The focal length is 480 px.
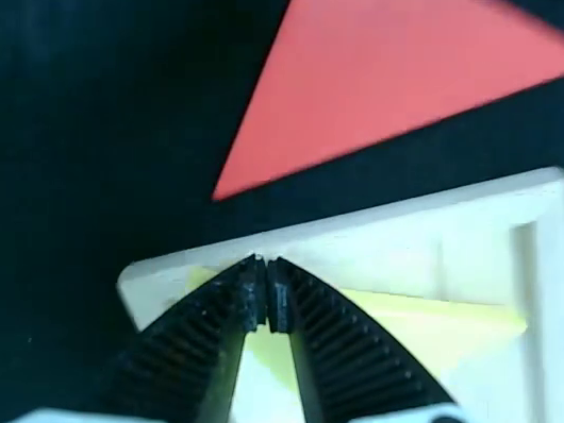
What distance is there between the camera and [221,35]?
0.119 m

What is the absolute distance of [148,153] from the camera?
13.0cm

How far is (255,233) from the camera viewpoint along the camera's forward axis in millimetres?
140

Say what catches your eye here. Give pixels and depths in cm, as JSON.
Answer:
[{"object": "wooden tray", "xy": [544, 236], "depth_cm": 13.6}]

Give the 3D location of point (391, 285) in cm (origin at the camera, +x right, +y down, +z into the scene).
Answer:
(3.3, 2.2, 14.5)

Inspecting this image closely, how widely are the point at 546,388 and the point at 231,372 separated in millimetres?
115

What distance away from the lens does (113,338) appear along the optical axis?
0.501ft

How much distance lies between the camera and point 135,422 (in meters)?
0.077

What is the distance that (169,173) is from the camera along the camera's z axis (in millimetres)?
133

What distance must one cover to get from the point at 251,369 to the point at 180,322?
5.9cm

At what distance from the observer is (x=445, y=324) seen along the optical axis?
0.144m

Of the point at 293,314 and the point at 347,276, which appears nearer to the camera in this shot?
the point at 293,314

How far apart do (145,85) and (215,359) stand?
70 millimetres

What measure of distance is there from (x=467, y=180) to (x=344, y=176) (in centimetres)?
3.6

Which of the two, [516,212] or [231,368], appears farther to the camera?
[516,212]

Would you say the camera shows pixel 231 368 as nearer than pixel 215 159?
Yes

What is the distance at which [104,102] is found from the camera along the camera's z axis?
0.125m

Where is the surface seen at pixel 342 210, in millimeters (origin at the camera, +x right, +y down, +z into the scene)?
(17, 0, 139)
